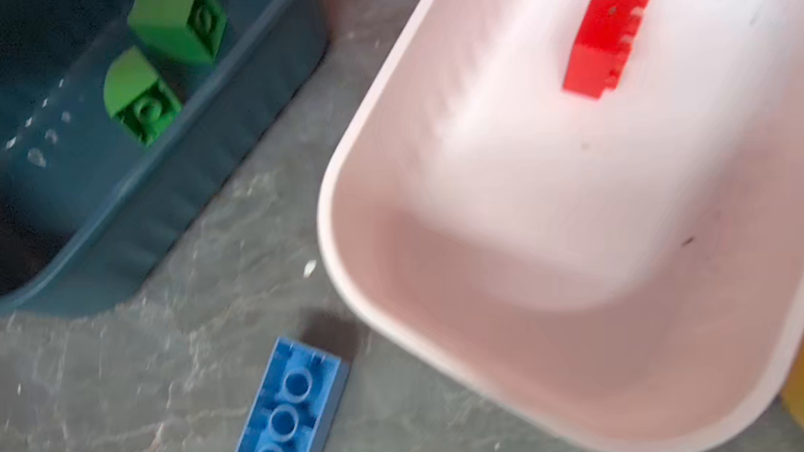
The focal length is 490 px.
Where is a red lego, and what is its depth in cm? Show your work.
Pixel: (610, 22)
Edge pixels: (588, 8), (638, 26)
Apparent size = √((638 - 588)² + (26 - 8)²) = 53 px
Real size ≈ 2.4 cm
Distance = focal length · real size / apparent size = 490 · 2.4 / 53 = 22.2 cm
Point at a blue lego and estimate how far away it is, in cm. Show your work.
Pixel: (305, 375)
Edge pixels: (249, 414), (324, 442)
Apparent size = √((324 - 249)² + (442 - 414)²) = 80 px
Real size ≈ 3.6 cm
Distance = focal length · real size / apparent size = 490 · 3.6 / 80 = 22.1 cm
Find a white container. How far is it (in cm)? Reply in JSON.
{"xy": [581, 248], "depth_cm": 22.8}
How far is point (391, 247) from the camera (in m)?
0.238
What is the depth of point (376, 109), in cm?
19.8
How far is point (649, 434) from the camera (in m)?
0.150
